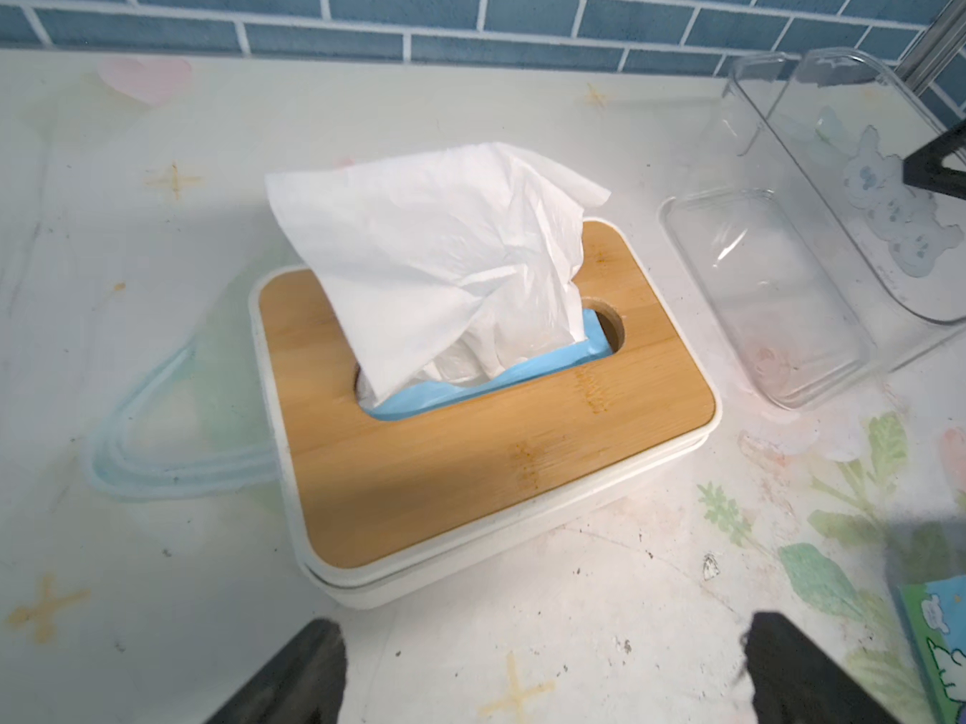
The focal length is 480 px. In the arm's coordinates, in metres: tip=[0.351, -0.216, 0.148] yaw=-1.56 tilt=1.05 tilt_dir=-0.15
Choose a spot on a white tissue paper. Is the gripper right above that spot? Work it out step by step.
White tissue paper: pixel (435, 240)
Spot straight below the gripper: (465, 652)
Offset right in the image ≈ -0.031 m
Offset up in the image ≈ 0.088 m
Image right, in the arm's axes = (cos(yaw), sin(yaw)) = (cos(-1.56), sin(-1.56)) = (0.011, -1.000)
Image up, in the arm's axes = (-sin(yaw), cos(yaw)) = (1.000, 0.011)
Move = offset right * image right + offset up * image up = -0.031 * (0.011, -1.000) + 0.088 * (1.000, 0.011) = (0.088, 0.032) m
New position = tip + move = (0.351, -0.216) + (0.088, 0.032) = (0.439, -0.184) m
Distance to move = sqrt(0.088^2 + 0.032^2) = 0.094 m
Lined up (within 0.02 m)? 0.094 >= 0.02, so no
